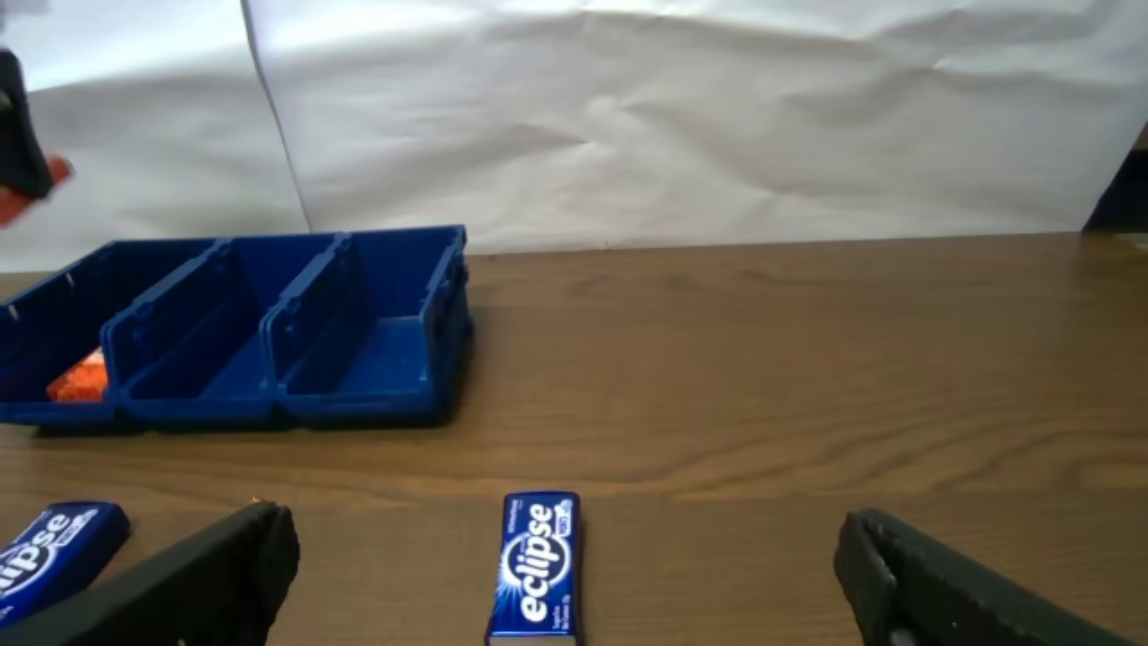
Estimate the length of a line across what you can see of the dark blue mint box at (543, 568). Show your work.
Real size ≈ 3.5 cm
Endpoints: (499, 568), (578, 568)
Apparent size = 578 - 499 = 79 px
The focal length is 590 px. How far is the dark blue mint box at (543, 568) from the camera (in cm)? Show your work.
Depth = focal length × real size / apparent size = 590 × 3.5 / 79 = 26.1 cm
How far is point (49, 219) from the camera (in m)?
0.611
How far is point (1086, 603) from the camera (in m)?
0.258
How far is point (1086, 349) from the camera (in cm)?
42.5
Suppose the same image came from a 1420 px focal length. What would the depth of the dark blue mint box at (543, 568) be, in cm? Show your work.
Depth = focal length × real size / apparent size = 1420 × 3.5 / 79 = 62.9 cm
